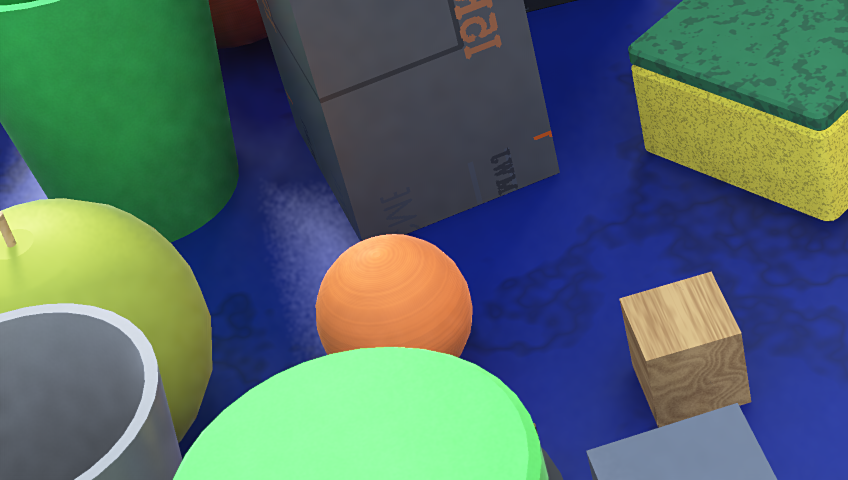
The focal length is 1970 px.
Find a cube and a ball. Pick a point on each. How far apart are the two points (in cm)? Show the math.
Cube: at (686, 349), depth ≈ 49.8 cm
Ball: at (394, 298), depth ≈ 51.6 cm
Offset in the image plane ≈ 7.5 cm
Depth offset = 51.6 − 49.8 = 1.8 cm
Distance = √(offset in the image plane² + depth offset²) = √(7.5² + 1.8²) = 7.7 cm
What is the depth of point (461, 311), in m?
0.526
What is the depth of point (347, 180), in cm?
57.5
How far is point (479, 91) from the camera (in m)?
0.573
